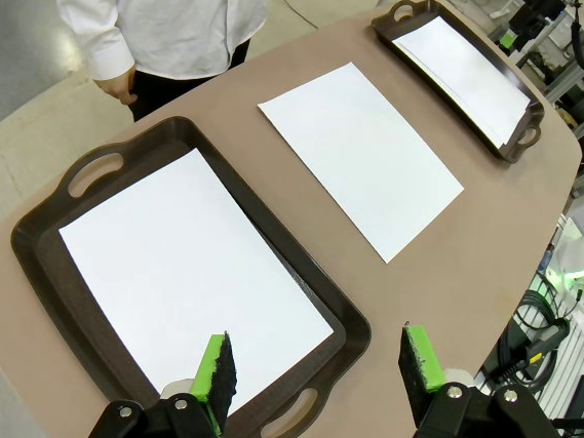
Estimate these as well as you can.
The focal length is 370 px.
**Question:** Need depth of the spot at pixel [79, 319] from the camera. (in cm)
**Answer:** 37.3 centimeters, roughly.

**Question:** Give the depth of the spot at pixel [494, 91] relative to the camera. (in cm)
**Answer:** It's about 69.8 centimeters away.

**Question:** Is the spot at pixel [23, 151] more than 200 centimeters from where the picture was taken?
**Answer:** no

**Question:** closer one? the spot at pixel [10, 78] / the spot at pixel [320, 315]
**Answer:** It looks like the spot at pixel [320, 315] is nearer.

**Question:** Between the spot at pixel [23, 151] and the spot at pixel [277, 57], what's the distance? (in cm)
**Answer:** My estimate is 129.8 centimeters.

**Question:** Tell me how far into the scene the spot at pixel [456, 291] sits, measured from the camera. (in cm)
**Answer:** Looks like 50.7 centimeters.

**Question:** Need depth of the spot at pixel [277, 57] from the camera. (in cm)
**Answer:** About 58.2 centimeters from the camera.

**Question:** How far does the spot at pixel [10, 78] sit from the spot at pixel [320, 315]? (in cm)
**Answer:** Best guess: 187.3 centimeters.

